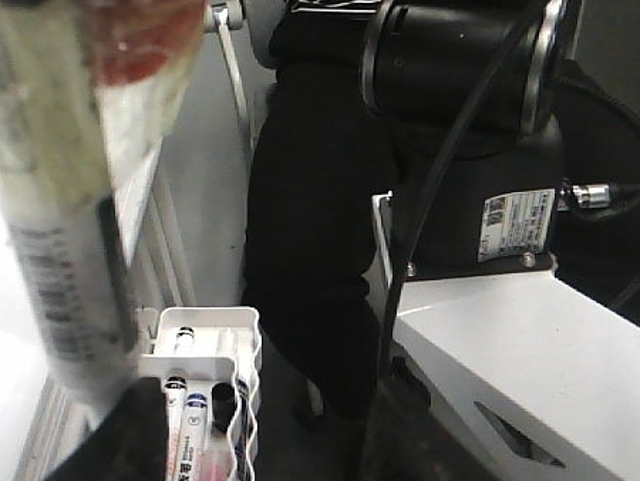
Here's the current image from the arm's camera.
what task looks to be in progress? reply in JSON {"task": "handling a marker-like object near a white bin of markers", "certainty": "likely"}
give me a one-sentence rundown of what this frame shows A close, blurry pen-like object with a white labelled body fills the left side, with a white bin of markers below it, a person in dark trousers behind, and black cylindrical equipment on a white base at right.
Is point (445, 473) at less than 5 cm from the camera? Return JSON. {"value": false}
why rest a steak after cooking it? So it keeps more of its juices
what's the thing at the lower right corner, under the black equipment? It's a white base or bracket with an angular cutout in its side.
